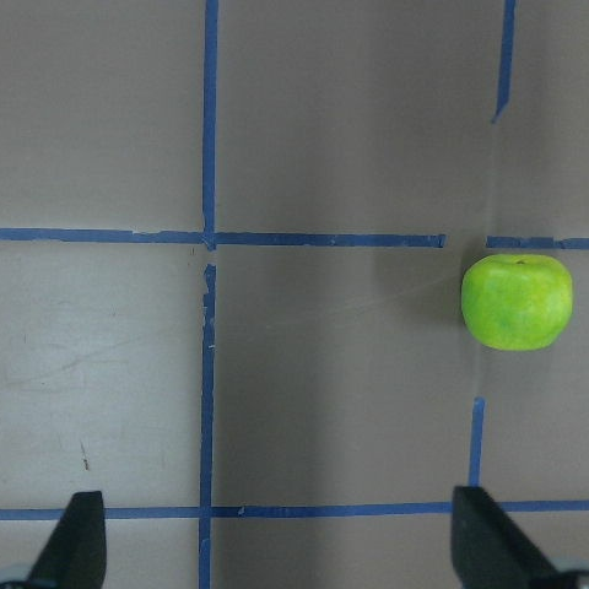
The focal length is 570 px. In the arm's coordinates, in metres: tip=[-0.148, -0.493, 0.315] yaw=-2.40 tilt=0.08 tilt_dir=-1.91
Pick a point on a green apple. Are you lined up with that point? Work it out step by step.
Green apple: at (517, 297)
Spot straight below the gripper: (220, 337)
Offset right in the picture ≈ 0.215 m
Offset up in the picture ≈ 0.032 m
Picture right, in the arm's axes = (cos(yaw), sin(yaw)) = (cos(-2.40), sin(-2.40)) = (-0.737, -0.675)
Picture up, in the arm's axes = (-sin(yaw), cos(yaw)) = (0.675, -0.737)
Move = offset right * picture right + offset up * picture up = 0.215 * (-0.737, -0.675) + 0.032 * (0.675, -0.737) = (-0.137, -0.169) m
Goal = tip + move = (-0.148, -0.493) + (-0.137, -0.169) = (-0.285, -0.662) m
Length of the move = sqrt((-0.137)^2 + (-0.169)^2) = 0.218 m
Lined up (within 0.02 m)? 0.218 >= 0.02, so no
